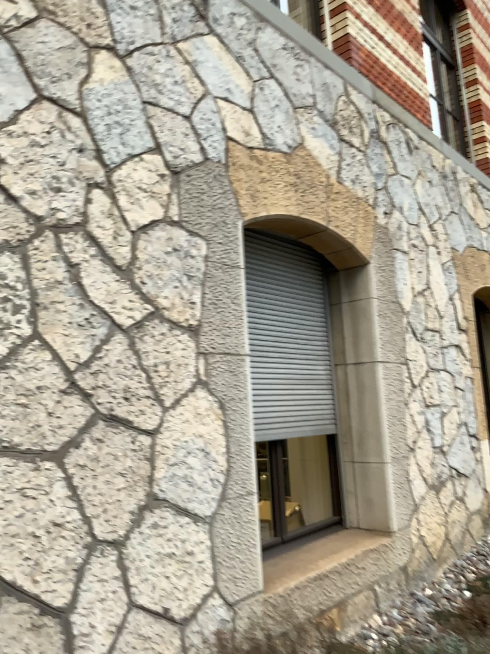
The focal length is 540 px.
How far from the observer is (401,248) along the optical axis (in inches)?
170

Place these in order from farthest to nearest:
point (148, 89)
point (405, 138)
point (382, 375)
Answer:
point (405, 138), point (382, 375), point (148, 89)

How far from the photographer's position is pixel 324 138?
12.0ft

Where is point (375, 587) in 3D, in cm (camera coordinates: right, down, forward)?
(77, 157, 319)

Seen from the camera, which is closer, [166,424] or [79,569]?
[79,569]

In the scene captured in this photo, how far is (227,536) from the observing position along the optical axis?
2447 mm

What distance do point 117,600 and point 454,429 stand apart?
3.39 meters

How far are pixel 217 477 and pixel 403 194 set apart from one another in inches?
120

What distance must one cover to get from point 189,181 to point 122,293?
2.37ft

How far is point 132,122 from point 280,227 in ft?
3.96

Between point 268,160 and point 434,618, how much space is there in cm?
235

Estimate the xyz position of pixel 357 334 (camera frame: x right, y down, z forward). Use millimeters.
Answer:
(795, 103, 3811)

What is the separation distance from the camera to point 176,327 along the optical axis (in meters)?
2.40

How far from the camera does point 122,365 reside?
84.9 inches

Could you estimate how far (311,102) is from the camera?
3568 mm

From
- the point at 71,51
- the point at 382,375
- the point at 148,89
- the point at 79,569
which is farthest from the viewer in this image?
the point at 382,375

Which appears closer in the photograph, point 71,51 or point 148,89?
point 71,51

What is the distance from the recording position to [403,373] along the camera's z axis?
4.00 m

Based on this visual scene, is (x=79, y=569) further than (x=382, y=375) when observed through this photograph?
No

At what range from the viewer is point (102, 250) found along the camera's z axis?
85.2 inches

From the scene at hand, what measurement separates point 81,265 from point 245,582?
1.59m

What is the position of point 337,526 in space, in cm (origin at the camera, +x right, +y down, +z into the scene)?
(65, 143, 377)

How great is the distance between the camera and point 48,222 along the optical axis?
201 cm
